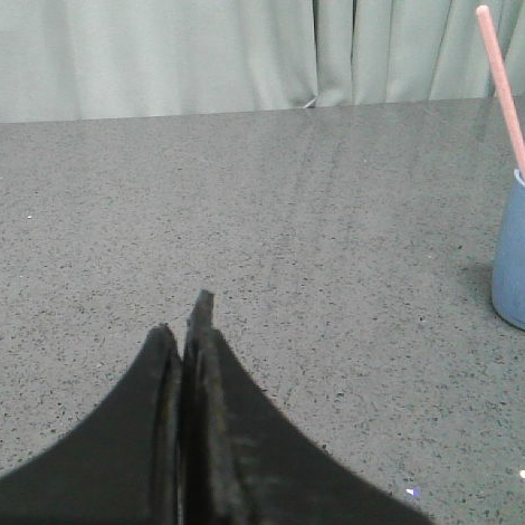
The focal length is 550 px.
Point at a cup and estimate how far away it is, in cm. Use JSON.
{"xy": [521, 251], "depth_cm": 36.5}
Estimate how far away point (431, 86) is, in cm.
82.6
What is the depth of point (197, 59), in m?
0.76
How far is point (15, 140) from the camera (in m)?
0.71
